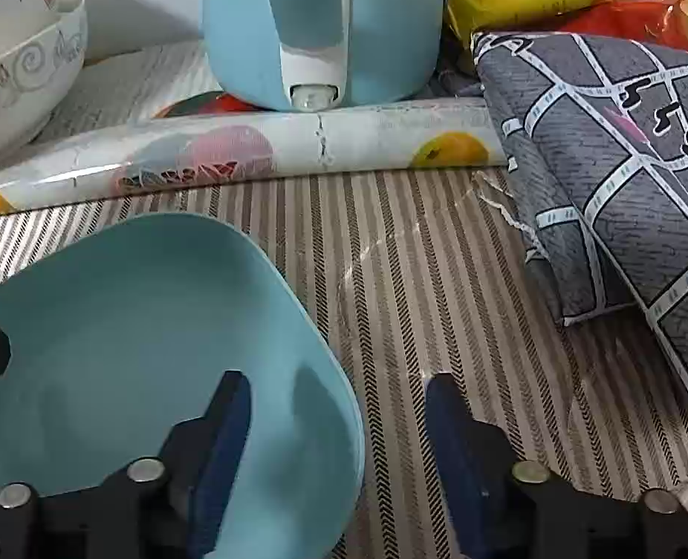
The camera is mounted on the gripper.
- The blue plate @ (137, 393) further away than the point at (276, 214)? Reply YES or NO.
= NO
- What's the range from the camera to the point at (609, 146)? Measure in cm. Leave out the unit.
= 13.9
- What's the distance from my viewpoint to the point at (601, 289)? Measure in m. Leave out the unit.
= 0.160
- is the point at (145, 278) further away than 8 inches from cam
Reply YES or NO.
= NO
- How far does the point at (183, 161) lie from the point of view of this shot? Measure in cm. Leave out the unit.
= 19.5
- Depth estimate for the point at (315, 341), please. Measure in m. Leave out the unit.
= 0.132
